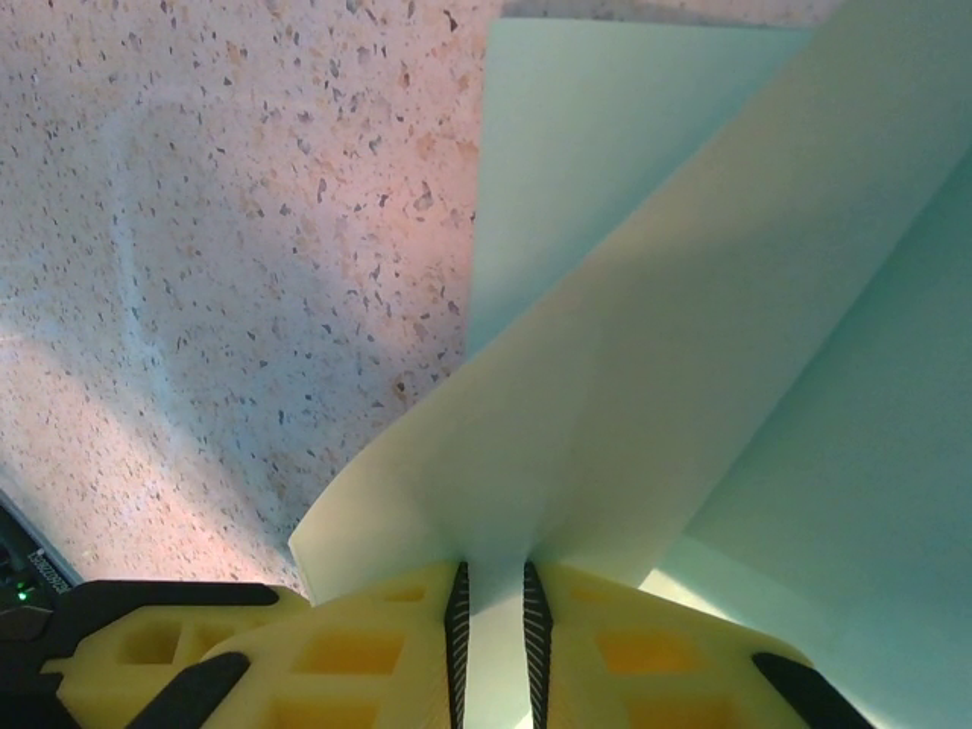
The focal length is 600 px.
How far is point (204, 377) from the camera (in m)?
0.17
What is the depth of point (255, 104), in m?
0.12
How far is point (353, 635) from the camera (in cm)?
6.9
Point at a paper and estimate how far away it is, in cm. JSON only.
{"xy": [579, 441], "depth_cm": 8.2}
